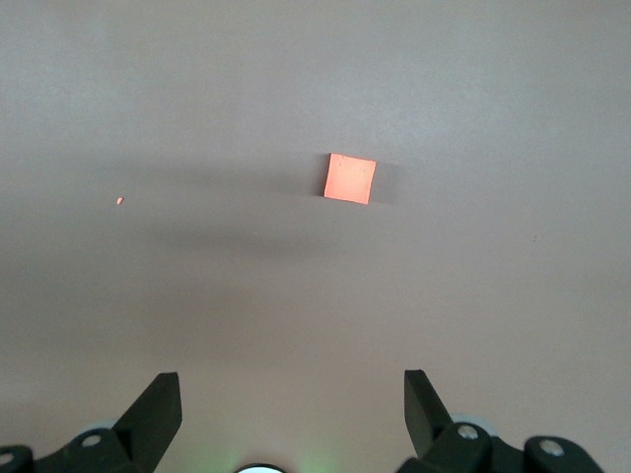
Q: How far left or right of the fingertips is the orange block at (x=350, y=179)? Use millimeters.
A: 59 to the right
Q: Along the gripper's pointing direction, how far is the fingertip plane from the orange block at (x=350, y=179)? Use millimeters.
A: 374
